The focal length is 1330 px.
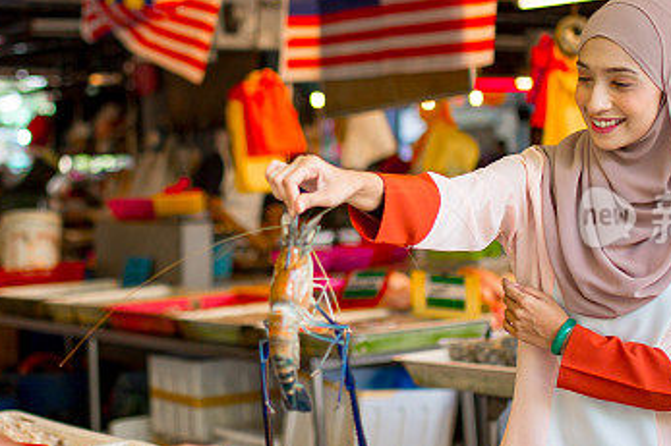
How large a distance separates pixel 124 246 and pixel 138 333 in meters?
1.62

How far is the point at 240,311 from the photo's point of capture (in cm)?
642

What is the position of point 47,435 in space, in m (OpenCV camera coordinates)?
(-0.82, 0.61, 3.75)

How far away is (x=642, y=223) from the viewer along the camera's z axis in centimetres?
257

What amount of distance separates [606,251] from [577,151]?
9.1 inches

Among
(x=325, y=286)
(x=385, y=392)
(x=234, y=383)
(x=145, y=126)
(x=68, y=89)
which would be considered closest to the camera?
(x=325, y=286)

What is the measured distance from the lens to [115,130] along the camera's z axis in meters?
14.8

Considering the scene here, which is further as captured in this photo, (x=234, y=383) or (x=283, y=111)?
(x=283, y=111)

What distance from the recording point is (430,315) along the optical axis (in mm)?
6225

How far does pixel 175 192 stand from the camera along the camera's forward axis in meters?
8.04

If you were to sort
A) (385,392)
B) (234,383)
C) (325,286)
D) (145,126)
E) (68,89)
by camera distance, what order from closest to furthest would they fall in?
(325,286), (385,392), (234,383), (145,126), (68,89)

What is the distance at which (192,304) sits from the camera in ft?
22.3

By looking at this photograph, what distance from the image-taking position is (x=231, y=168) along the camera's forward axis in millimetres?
10240

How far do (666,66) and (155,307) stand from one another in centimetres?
450

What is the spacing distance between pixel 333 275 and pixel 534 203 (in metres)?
4.90

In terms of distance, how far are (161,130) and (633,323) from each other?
10142 millimetres

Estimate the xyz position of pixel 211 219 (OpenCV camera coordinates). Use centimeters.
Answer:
(-76, -2, 815)

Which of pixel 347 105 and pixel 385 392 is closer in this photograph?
pixel 385 392

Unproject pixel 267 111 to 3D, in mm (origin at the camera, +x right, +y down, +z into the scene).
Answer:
(-383, -633, 7506)

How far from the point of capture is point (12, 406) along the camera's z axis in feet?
24.9

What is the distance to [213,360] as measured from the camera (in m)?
6.43

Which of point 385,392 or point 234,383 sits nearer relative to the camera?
point 385,392

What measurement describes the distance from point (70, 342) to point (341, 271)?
161 cm
